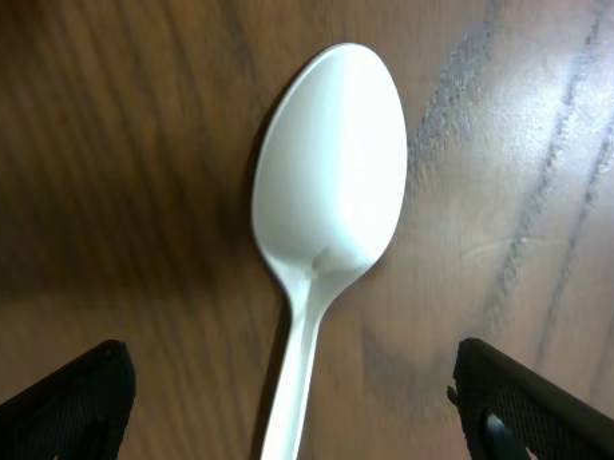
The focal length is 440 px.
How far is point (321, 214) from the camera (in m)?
0.110
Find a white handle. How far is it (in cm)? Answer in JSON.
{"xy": [285, 424], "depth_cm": 13.9}
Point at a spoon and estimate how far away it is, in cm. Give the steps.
Position in the image: (331, 174)
Opposite edges: (258, 245), (376, 260)
Apparent span = √((376 - 258)² + (260 - 245)²) = 119 px
Actual span ≈ 3.1 cm
Depth = focal length × actual span / apparent span = 440 × 3.1 / 119 = 11.5 cm
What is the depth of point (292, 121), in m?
0.102
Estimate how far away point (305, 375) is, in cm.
13.2
